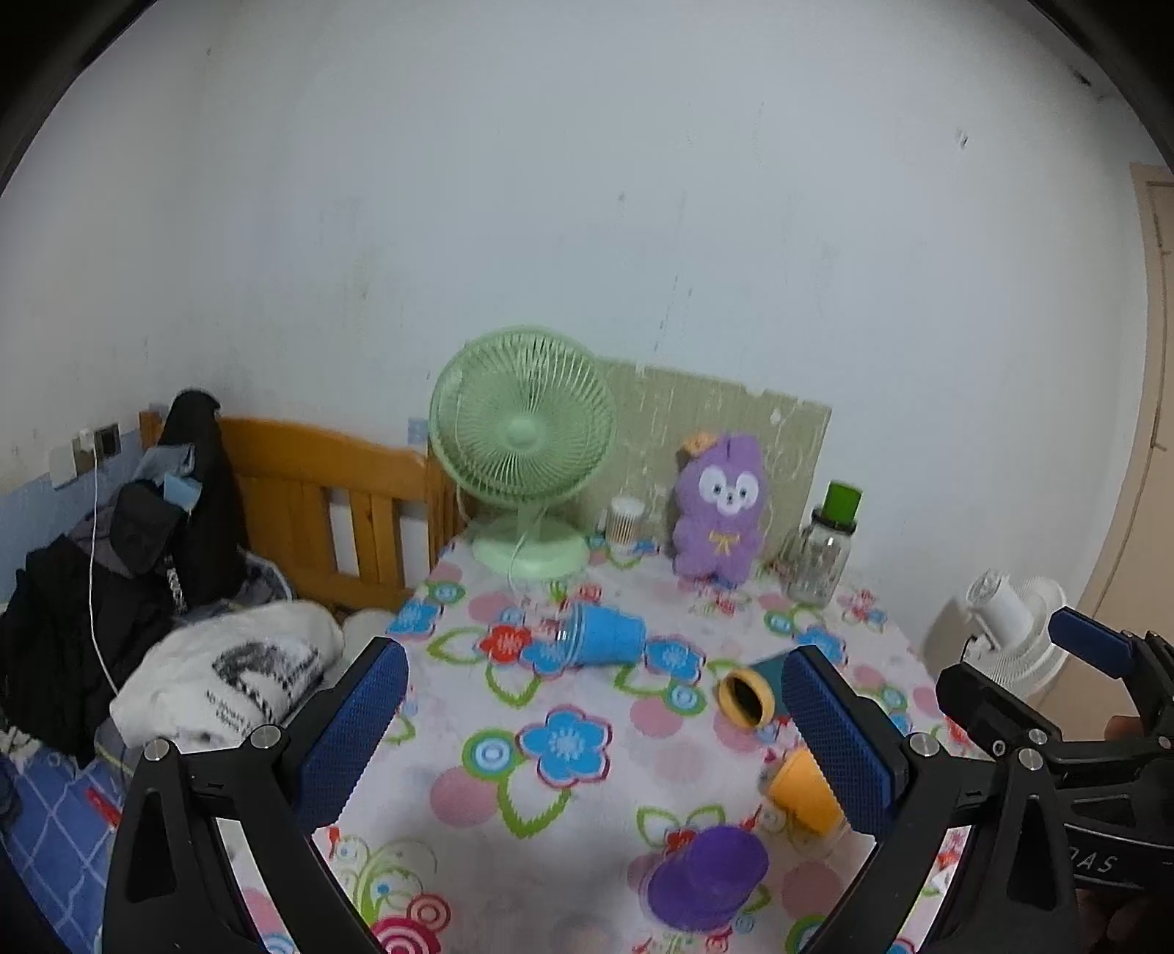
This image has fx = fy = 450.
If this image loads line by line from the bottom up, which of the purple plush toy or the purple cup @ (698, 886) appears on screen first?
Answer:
The purple cup
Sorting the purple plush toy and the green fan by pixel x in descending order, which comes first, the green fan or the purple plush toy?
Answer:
The purple plush toy
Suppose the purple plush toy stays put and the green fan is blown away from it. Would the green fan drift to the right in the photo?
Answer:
No
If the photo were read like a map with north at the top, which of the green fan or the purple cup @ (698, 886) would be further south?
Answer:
The purple cup
